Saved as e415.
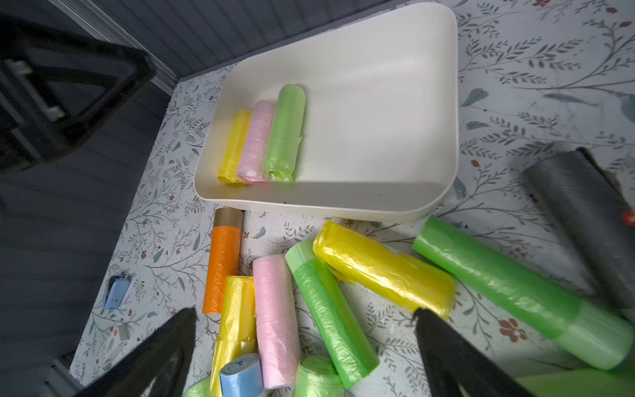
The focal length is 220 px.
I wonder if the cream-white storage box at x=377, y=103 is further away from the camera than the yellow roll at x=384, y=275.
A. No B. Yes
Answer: B
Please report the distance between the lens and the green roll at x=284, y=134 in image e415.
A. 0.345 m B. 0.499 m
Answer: A
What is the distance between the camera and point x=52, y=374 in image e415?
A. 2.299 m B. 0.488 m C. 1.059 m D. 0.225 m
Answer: B
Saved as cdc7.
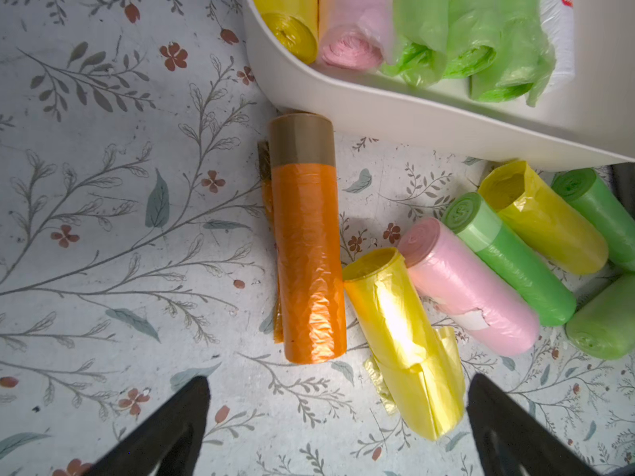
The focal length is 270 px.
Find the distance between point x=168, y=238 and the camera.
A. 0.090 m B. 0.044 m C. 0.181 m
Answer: C
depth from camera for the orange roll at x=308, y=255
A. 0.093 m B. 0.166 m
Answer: B
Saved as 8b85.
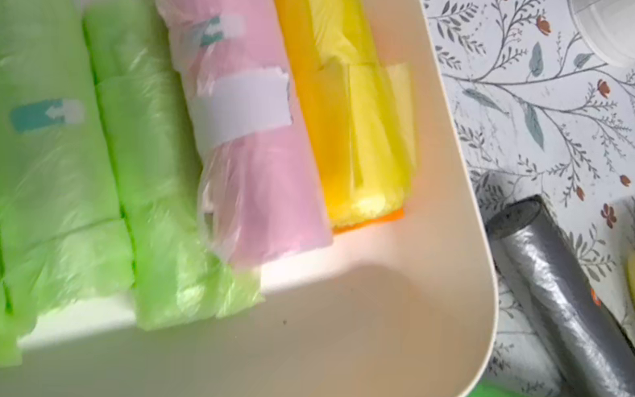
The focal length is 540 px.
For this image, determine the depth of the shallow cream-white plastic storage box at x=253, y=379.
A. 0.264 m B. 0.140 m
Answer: A
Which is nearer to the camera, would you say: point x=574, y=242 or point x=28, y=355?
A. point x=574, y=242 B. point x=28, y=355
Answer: B
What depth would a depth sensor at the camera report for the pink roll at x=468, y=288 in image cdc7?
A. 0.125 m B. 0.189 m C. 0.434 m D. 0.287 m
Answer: B
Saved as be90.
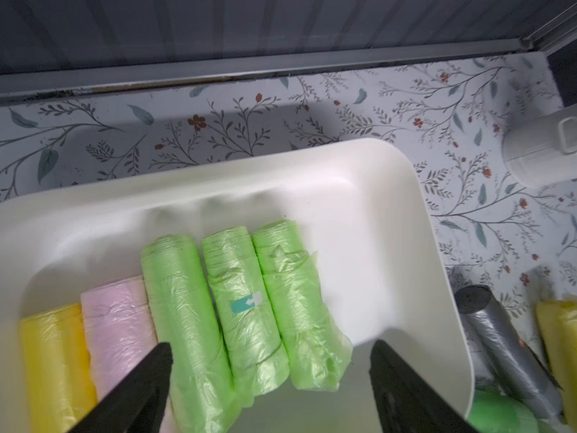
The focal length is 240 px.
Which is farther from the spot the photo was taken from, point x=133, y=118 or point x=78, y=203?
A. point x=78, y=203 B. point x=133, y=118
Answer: B
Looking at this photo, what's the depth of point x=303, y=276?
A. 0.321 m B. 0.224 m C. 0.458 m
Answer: B
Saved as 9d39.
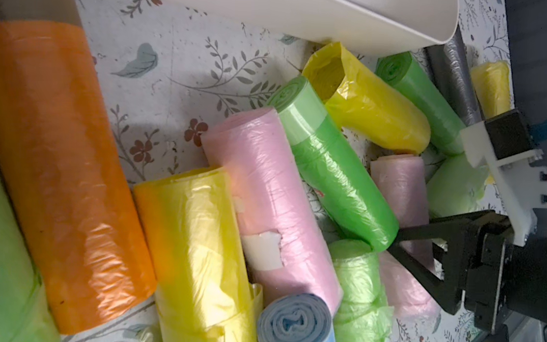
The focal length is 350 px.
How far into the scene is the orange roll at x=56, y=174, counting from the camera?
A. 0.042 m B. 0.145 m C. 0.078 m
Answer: B
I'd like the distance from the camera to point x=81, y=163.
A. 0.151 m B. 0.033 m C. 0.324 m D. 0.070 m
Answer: A
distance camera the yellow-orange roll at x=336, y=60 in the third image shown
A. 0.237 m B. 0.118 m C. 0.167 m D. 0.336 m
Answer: A
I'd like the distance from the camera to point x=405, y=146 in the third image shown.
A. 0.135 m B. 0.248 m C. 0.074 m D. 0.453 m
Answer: B
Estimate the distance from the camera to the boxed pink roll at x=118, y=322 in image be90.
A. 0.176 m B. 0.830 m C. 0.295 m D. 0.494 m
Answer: A
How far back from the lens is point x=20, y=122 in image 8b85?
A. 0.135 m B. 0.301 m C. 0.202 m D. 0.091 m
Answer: C
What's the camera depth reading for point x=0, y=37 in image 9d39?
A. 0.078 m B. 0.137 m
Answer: B
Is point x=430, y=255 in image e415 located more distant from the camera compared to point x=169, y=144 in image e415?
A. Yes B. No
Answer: B
